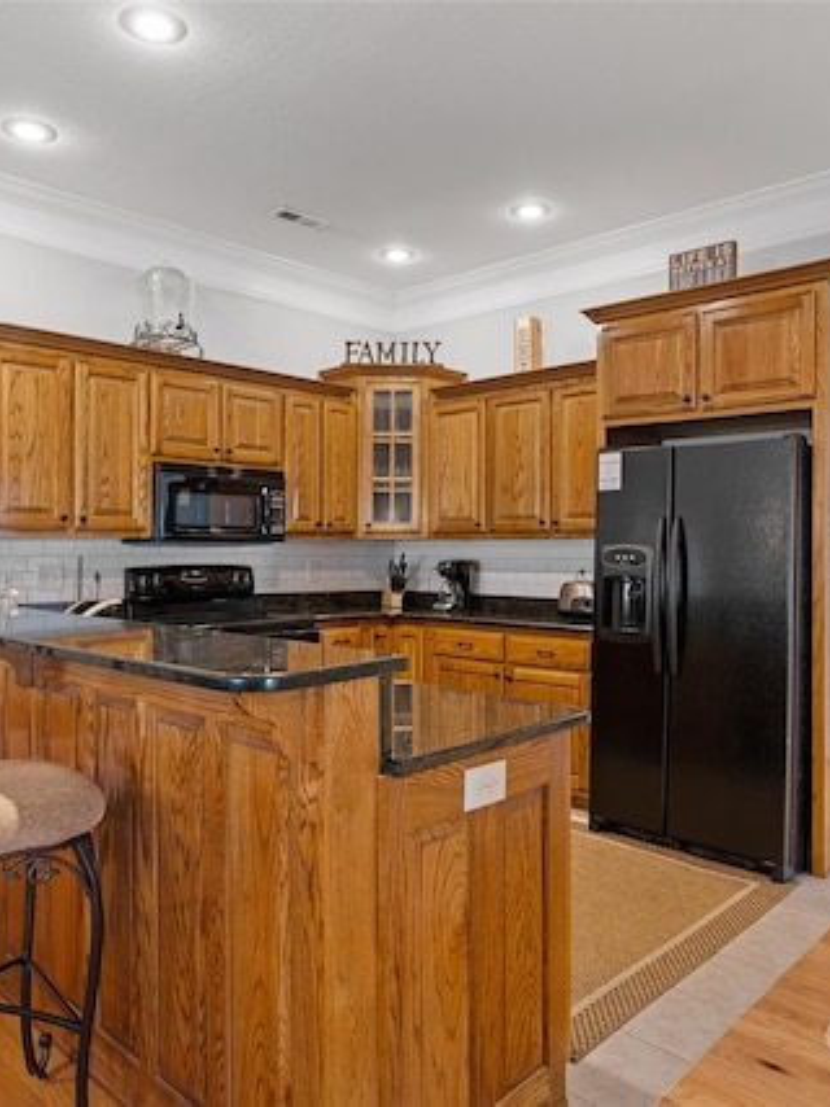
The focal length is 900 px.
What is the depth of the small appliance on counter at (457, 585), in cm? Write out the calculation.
Endpoints: (457, 558), (457, 611)
Actual span ≈ 32.6 cm
Span in pixels = 611 - 558 = 53 px
Depth = focal length * actual span / span in pixels = 900 * 32.6 / 53 = 553.6 cm
